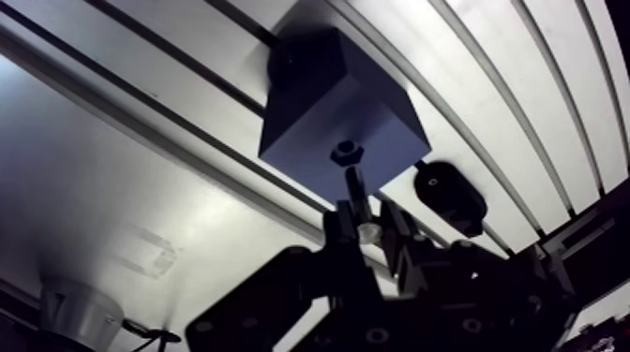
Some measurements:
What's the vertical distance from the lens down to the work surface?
22.7 cm
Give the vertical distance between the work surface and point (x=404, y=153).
6.6 cm
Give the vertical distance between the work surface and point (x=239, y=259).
0.0 cm
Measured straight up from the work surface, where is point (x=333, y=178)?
6.5 cm
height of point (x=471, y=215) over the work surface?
2.8 cm
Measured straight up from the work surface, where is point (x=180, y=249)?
0.0 cm
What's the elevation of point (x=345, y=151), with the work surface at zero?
6.1 cm
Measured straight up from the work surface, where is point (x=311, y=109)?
6.5 cm
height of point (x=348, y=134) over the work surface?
6.5 cm
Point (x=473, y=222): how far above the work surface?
3.3 cm
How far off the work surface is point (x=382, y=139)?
6.6 cm
